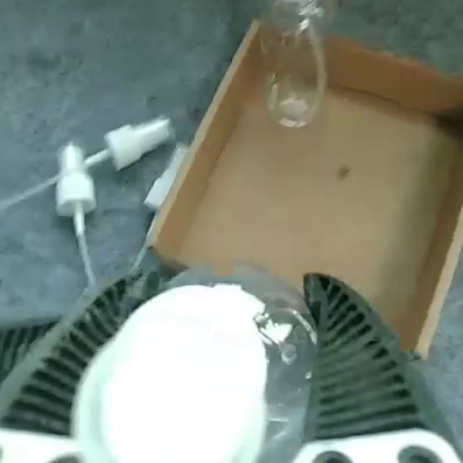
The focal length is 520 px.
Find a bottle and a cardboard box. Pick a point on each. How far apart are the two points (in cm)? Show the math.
Bottle: at (300, 14), depth ≈ 25.5 cm
Cardboard box: at (360, 197), depth ≈ 31.6 cm
Offset in the image plane ≈ 10.0 cm
Depth offset = 31.6 − 25.5 = 6.1 cm
Total distance = √(offset in the image plane² + depth offset²) = √(10.0² + 6.1²) = 11.7 cm
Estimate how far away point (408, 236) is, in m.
0.305
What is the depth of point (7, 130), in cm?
35.8
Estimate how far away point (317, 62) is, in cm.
28.7
